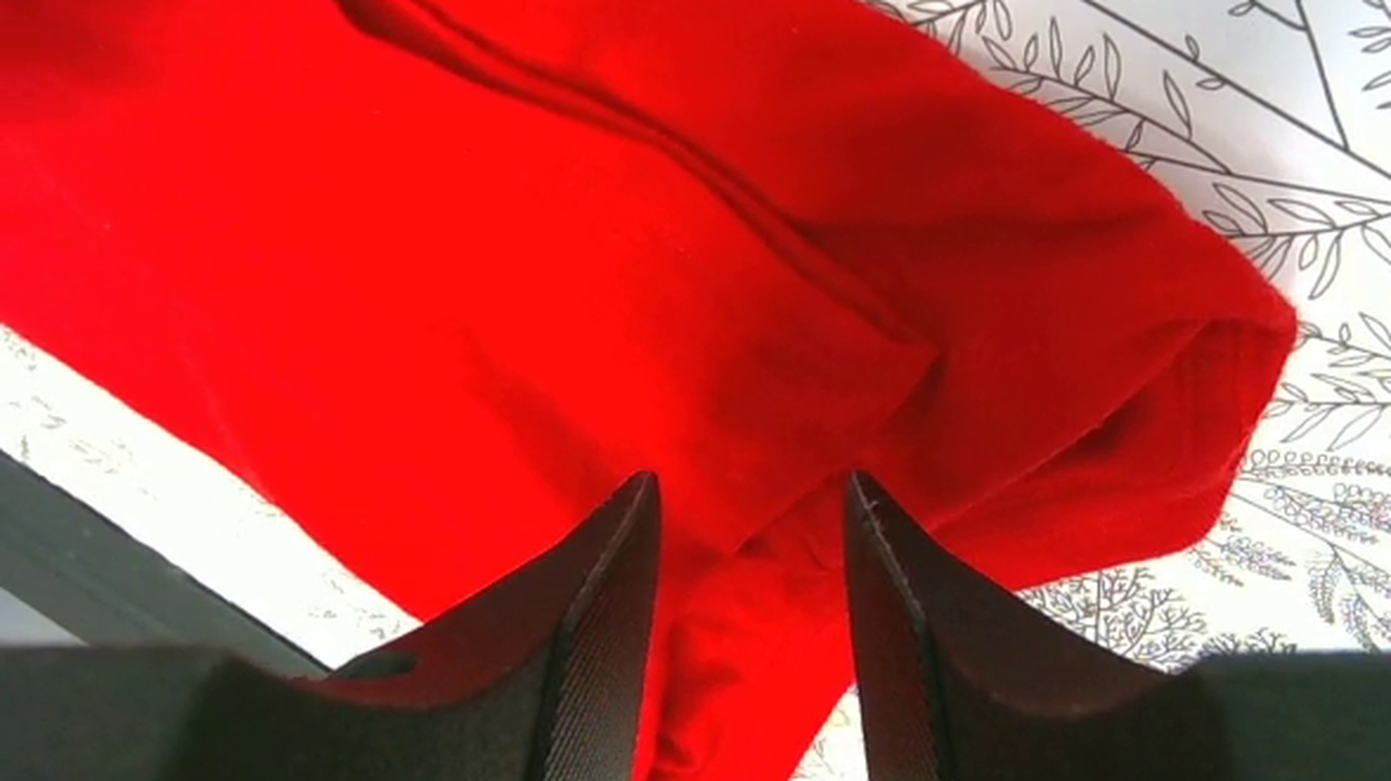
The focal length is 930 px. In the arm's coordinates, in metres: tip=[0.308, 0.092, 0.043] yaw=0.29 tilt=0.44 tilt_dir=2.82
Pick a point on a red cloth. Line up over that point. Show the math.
Red cloth: at (443, 178)
Going straight down, the gripper lands at: (784, 431)
Gap right in the image ≈ -0.062 m
Gap up in the image ≈ 0.037 m
Image right, in the arm's axes = (cos(yaw), sin(yaw)) = (cos(0.29), sin(0.29)) = (0.958, 0.286)
Image up, in the arm's axes = (-sin(yaw), cos(yaw)) = (-0.286, 0.958)
Move = gap right × image right + gap up × image up = -0.062 × (0.958, 0.286) + 0.037 × (-0.286, 0.958) = (-0.070, 0.018) m
Goal = tip + move = (0.308, 0.092) + (-0.070, 0.018) = (0.238, 0.110) m
Distance to move = √((-0.070)² + 0.018²) = 0.072 m
Lined up before the move (within 0.02 m)? 0.072 ≥ 0.02, so no
